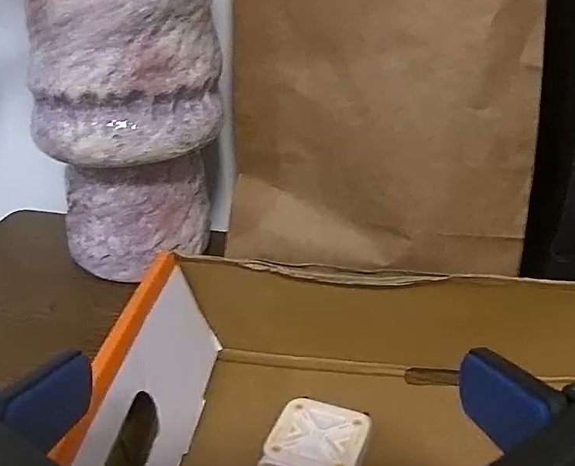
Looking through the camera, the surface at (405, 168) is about 37.0 cm away.
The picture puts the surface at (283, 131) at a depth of 39.7 cm.
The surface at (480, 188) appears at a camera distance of 36.5 cm.
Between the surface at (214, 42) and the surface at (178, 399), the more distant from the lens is the surface at (214, 42).
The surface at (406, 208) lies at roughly 37.9 cm from the camera.
